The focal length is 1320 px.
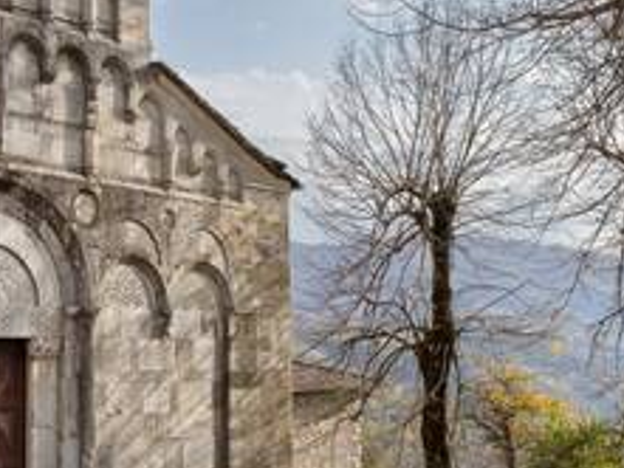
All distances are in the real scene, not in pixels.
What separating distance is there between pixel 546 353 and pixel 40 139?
1272 centimetres

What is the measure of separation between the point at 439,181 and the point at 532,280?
3684 mm

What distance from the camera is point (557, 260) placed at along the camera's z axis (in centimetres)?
2061

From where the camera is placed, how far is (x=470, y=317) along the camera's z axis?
2158 cm

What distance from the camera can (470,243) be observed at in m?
22.2

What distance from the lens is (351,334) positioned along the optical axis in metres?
22.1

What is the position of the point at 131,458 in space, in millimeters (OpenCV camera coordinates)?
(-2321, 2932, 17854)

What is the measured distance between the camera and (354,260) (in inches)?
874

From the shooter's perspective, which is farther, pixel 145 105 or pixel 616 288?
pixel 145 105

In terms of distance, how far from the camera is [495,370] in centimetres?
2777

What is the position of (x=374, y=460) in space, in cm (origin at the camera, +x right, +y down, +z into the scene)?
(158, 565, 3310)

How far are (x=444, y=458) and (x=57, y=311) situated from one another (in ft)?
22.6

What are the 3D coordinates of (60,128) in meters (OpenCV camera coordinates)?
(-3.15, -1.35, 17.31)

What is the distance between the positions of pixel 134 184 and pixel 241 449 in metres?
4.20

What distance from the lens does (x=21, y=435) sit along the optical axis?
16881 mm

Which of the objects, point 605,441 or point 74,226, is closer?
point 74,226

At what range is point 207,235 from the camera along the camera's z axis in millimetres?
19170

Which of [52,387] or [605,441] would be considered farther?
[605,441]

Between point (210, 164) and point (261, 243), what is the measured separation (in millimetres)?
1437

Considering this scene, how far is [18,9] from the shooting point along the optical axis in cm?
1690

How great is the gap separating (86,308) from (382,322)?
612cm
